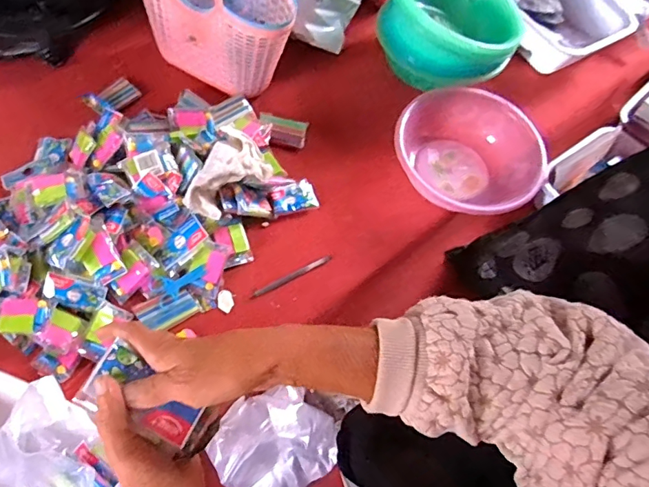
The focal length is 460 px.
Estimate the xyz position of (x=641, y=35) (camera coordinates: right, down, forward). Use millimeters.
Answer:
(587, -387, 1055)

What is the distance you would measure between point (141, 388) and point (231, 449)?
452 millimetres

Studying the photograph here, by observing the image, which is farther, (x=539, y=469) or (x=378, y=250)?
(x=378, y=250)

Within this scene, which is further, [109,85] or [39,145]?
[109,85]

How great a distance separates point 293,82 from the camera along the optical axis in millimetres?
892

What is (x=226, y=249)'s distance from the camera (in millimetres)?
677

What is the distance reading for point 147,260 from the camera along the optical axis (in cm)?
63.6

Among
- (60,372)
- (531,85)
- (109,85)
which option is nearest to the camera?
(60,372)

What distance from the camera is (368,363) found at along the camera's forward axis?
12.39 inches

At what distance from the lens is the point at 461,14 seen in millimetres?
926

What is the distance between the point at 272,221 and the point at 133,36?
439 millimetres

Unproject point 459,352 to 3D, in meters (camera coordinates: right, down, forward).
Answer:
(0.082, 0.071, 0.306)

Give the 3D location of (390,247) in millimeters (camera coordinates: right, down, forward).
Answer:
(96, 11, 760)

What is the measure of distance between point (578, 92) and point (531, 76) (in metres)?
0.14

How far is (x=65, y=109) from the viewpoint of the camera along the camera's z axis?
0.77 metres

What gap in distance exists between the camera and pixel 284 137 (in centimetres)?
81.1

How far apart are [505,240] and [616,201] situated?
0.15m

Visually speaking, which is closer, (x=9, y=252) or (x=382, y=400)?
(x=382, y=400)

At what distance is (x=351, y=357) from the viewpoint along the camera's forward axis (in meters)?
0.31

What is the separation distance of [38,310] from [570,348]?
0.60m

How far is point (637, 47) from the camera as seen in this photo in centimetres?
107.3

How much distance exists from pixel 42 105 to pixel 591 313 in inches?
33.04

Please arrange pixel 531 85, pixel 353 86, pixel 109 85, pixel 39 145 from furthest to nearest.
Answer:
pixel 531 85
pixel 353 86
pixel 109 85
pixel 39 145
